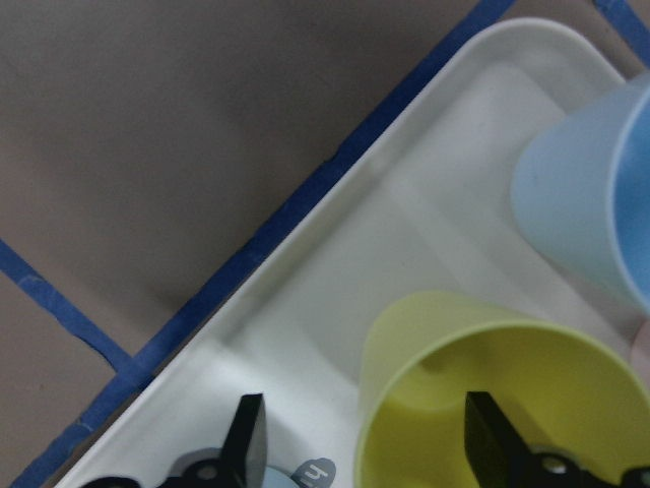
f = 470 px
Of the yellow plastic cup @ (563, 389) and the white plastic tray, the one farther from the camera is the white plastic tray.
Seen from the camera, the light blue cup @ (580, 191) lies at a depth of 14 cm.
